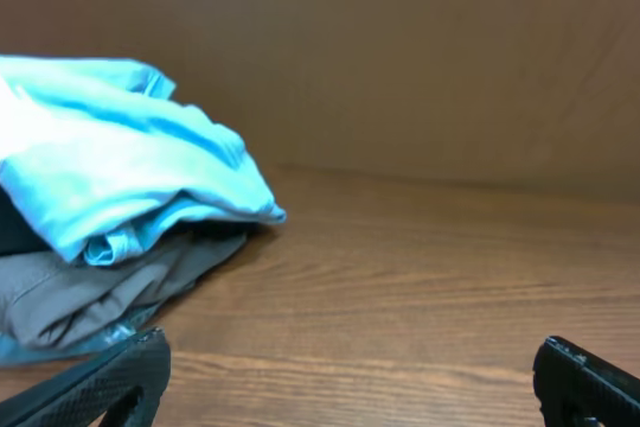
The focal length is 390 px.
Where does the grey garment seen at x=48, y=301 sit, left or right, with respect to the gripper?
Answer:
left
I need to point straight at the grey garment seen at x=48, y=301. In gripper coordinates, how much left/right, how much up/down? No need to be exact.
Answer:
left: 186 mm and down: 77 mm
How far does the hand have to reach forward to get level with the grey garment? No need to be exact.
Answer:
112 mm
